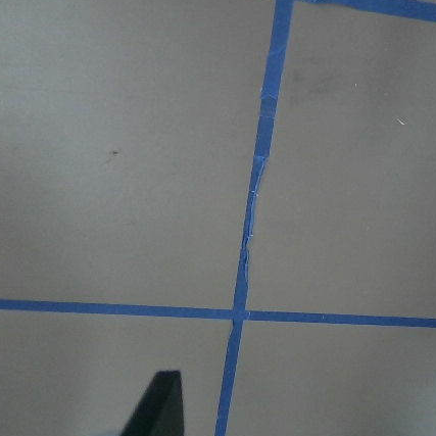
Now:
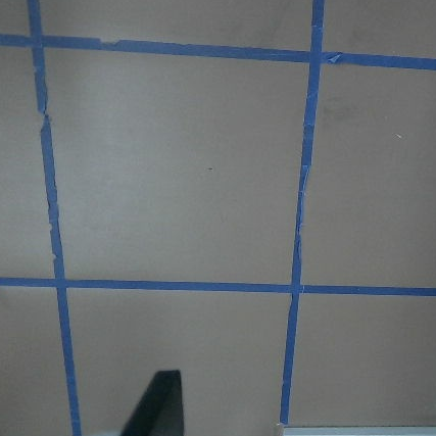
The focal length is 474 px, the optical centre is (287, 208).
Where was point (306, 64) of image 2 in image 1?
[271, 0]
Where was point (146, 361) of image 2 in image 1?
[34, 395]
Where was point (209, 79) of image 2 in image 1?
[110, 11]
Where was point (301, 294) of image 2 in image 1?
[246, 321]
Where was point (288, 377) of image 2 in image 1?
[224, 412]
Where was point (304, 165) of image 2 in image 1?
[259, 156]
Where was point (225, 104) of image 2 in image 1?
[136, 55]
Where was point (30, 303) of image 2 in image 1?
out of view
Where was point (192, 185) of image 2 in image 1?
[87, 174]
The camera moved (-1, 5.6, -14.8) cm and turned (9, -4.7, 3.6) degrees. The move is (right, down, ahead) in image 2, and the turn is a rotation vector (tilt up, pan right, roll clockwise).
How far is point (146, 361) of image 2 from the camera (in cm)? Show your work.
Match in image 1: (34, 395)
Lens distortion: small
With the camera's turn undone = (34, 395) rotated by (-9, 4.7, -3.6) degrees = (79, 493)
Parallax in y = 493 − 361 = 132 px
Pixels from centre = 493 − 208 = 285 px
Depth = (focal length × move down − pixels from centre × move ahead) / parallax = (474 × 5.6 − 285 × (-14.8)) / 132 = (2654.4 − (-4218)) / 132 = 6872.4 / 132 = 52.1 cm
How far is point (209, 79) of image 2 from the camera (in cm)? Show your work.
Match in image 1: (110, 11)
Lens distortion: small
With the camera's turn undone = (110, 11) rotated by (-9, 4.7, -3.6) degrees = (152, 107)
Parallax in x = 152 − 209 = -57 px
Pixels from centre = 152 − 287 = -135 px
Depth = (focal length × move right − pixels from centre × move ahead) / parallax = (474 × (-1) − (-135) × (-14.8)) / (-57) = (-474 − 1998) / (-57) = -2472 / (-57) = 43.4 cm
